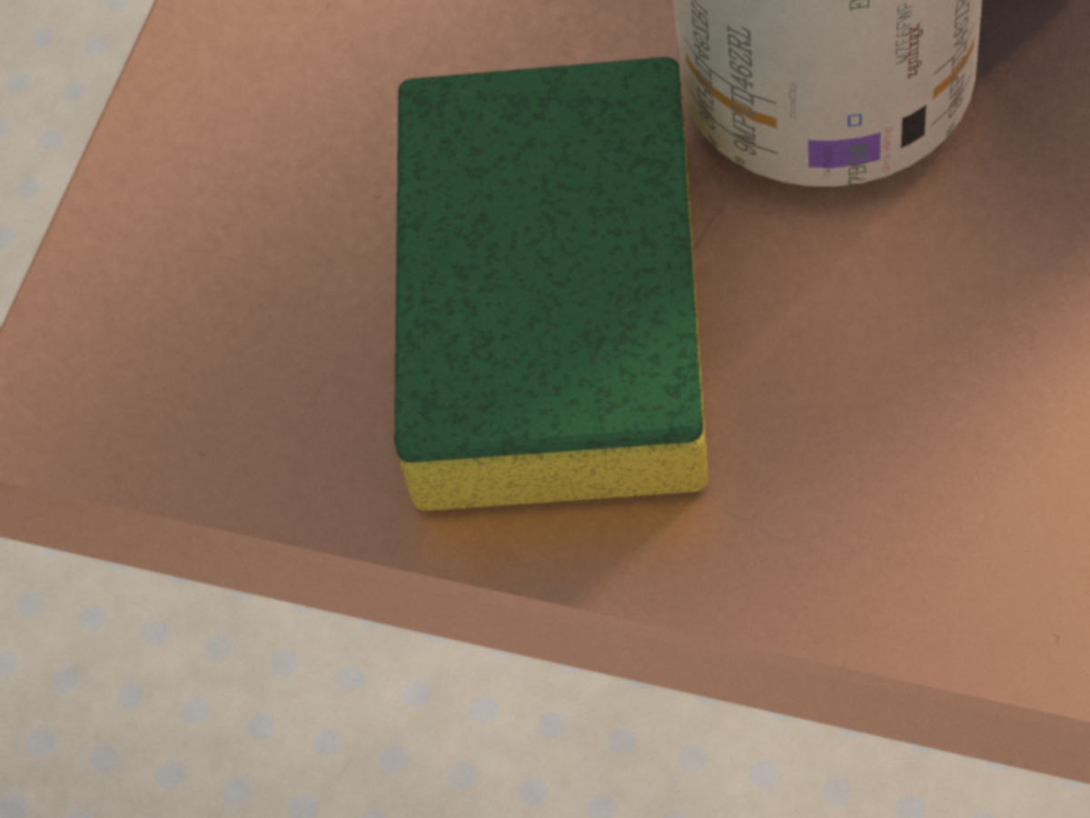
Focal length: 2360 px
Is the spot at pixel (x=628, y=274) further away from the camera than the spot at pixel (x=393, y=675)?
nope

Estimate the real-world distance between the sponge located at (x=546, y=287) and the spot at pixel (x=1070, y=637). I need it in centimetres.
13.6

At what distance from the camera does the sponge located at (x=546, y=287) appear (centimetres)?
52.4

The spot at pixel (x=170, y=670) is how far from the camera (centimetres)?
149.4

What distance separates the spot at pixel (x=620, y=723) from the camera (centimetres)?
144.4

